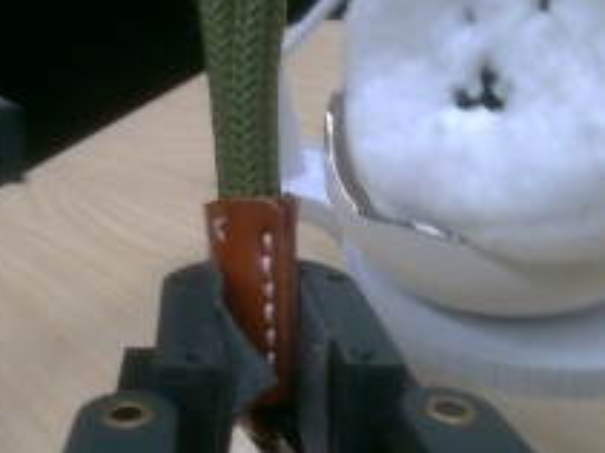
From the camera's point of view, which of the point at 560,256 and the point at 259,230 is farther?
the point at 560,256

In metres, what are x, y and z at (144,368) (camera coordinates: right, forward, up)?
(-0.021, 0.079, -0.019)

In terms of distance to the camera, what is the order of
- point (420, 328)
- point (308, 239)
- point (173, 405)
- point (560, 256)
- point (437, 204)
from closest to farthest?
point (173, 405) → point (560, 256) → point (437, 204) → point (420, 328) → point (308, 239)

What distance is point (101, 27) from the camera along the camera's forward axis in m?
0.64

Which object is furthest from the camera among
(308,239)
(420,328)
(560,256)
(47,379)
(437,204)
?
(308,239)

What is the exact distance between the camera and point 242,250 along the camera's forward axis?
0.296 ft

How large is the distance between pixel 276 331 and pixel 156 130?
0.43m

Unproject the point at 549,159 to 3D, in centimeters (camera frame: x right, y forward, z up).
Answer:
(6.2, 17.3, 1.7)

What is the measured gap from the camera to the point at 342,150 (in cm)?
24.4

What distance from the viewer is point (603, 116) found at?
0.17 metres

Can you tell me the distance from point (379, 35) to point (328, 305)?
0.18 meters

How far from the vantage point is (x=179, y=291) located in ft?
0.29

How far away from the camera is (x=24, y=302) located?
13.25 inches

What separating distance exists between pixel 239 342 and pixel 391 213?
0.14 m

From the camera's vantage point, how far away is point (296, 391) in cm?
9.1

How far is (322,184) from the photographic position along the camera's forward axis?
0.36m

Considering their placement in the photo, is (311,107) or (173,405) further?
(311,107)

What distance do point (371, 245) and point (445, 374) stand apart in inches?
2.40

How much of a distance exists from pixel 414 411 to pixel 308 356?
20mm

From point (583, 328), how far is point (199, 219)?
21.7cm

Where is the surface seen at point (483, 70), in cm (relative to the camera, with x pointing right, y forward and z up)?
(5.4, 20.6, 4.7)

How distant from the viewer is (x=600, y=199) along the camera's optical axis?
0.16 m

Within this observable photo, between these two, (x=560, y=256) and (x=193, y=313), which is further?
(x=560, y=256)
